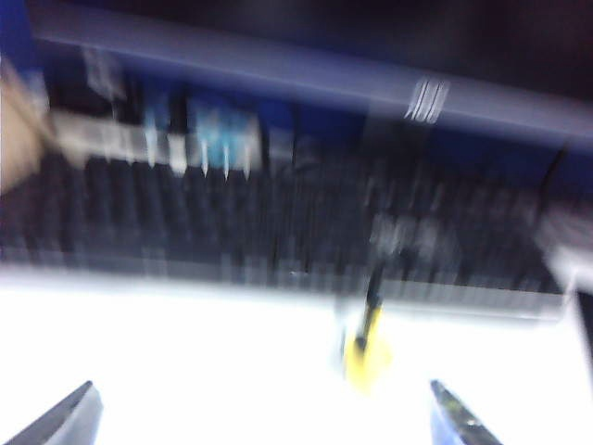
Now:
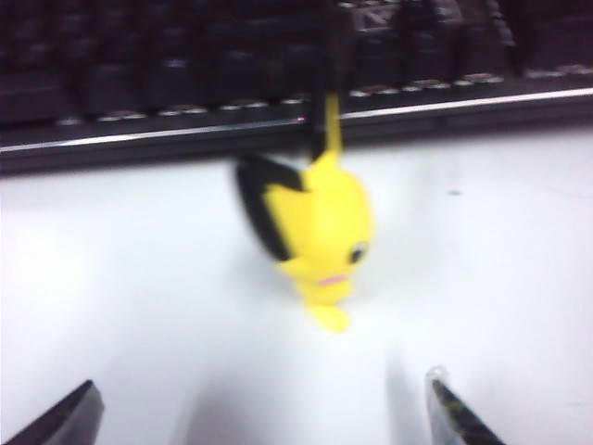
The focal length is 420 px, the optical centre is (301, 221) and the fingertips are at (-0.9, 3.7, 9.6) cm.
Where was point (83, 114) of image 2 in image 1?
[239, 264]
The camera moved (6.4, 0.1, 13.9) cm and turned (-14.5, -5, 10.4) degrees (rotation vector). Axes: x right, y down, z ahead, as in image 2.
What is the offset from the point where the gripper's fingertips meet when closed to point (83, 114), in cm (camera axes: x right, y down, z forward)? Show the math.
Same point in image 1: (239, 264)
Lens distortion: small
With the camera's turn undone = (239, 264) rotated by (14.5, 5, -10.4) degrees = (275, 165)
Disparity in x = 275 - 83 = 192 px
Pixels from centre = 275 - 301 = -26 px
Depth = (focal length * move right - pixels from centre * move ahead) / disparity = (420 * 6.4 - (-26) * 13.9) / 192 = (2688 - (-361.4)) / 192 = 3049.4 / 192 = 15.9 cm
Right of the camera = (x - centre x) * depth / focal length = (83 - 301) * 15.9 / 420 = -8.3 cm
Down from the camera = (y - centre y) * depth / focal length = (114 - 221) * 15.9 / 420 = -4.1 cm
From the fingertips = (right, down, depth) - fingertips = (-8.3, -4.1, 15.9) - (-0.9, 3.7, 9.6) = (-7.4, -7.8, 6.3) cm
Between the fingers? no
